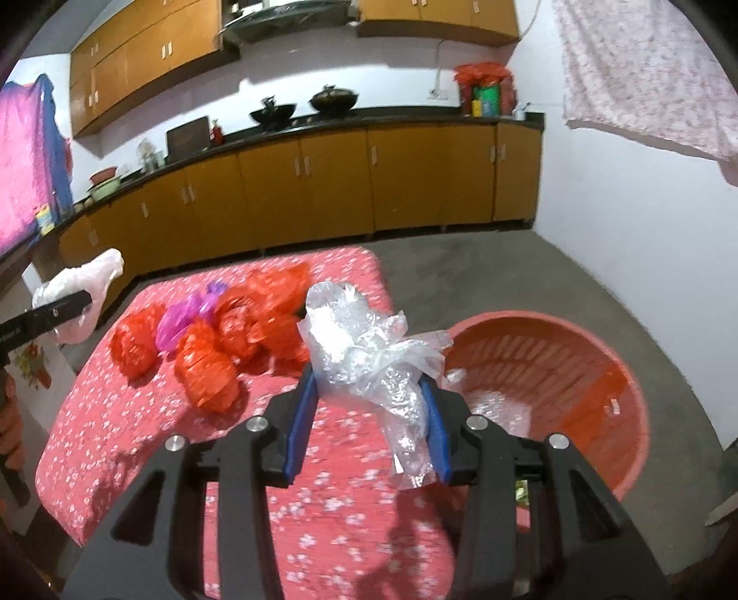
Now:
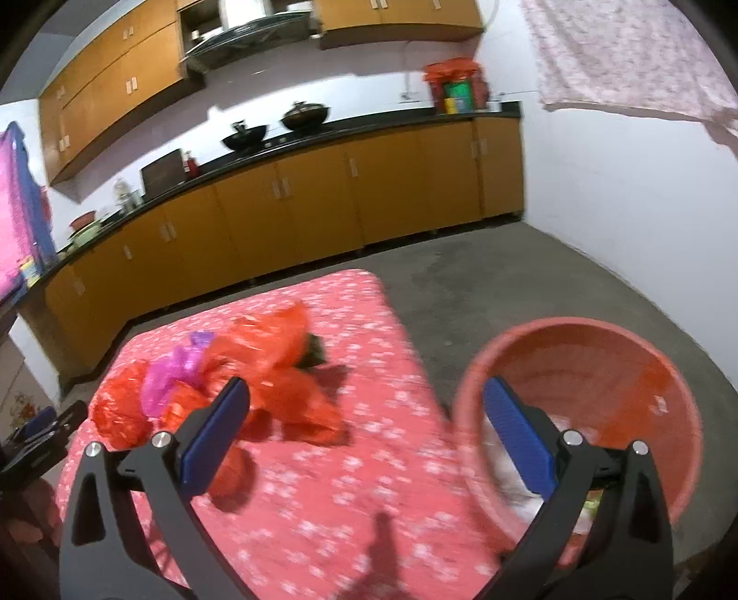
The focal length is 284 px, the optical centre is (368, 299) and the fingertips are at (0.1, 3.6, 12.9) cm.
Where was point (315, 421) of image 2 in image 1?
[304, 358]
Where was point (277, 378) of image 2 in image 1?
[279, 320]
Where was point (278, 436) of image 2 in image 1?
[272, 371]
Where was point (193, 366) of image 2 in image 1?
[208, 308]
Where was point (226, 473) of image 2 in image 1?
[225, 392]
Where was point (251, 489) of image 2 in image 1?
[242, 412]
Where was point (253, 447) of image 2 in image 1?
[250, 379]
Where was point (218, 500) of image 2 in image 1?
[211, 418]
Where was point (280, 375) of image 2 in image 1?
[282, 318]
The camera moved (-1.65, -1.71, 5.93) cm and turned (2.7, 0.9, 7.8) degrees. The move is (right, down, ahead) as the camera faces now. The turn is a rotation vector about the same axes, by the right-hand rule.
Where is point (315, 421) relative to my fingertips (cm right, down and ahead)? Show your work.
In image 1: (304, 358)
Lens distortion: too large to triangulate
Depth by eye: about 20.9 cm
Right of the camera: about -4.2 cm
Down from the camera: about 9.7 cm
From the fingertips = (right, down, depth) - fingertips = (-4.2, 9.7, 20.9) - (0.1, 3.6, 12.9) = (-4.3, 6.1, 8.0) cm
Between the fingers? no
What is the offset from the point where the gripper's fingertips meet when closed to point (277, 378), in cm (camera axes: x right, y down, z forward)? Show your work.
In image 1: (279, 320)
Lens distortion: too large to triangulate
Depth by eye: about 20.4 cm
Right of the camera: about -7.0 cm
Down from the camera: about 6.0 cm
From the fingertips = (right, down, depth) - fingertips = (-7.0, 6.0, 20.4) - (0.1, 3.6, 12.9) = (-7.1, 2.4, 7.5) cm
Between the fingers? no
